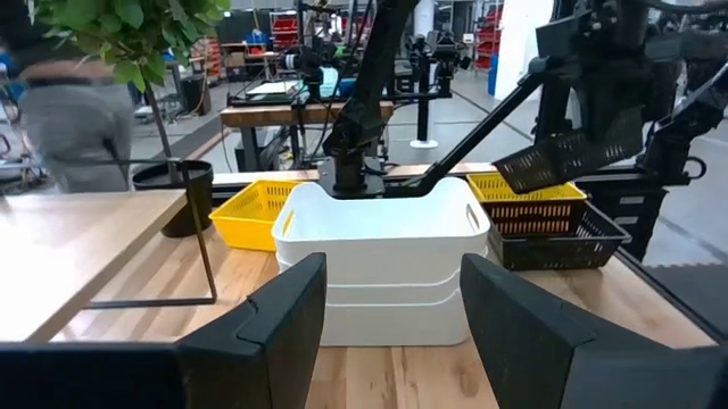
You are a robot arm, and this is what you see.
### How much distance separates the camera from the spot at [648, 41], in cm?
approximately 33.5 centimetres

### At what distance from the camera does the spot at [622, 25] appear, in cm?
approximately 32.1 centimetres

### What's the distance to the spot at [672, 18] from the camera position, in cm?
approximately 32.9 centimetres

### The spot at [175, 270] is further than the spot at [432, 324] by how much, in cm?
approximately 16.0 centimetres

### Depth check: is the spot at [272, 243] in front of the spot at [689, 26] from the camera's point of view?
nope

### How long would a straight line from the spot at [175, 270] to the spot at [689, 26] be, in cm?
approximately 63.9 centimetres

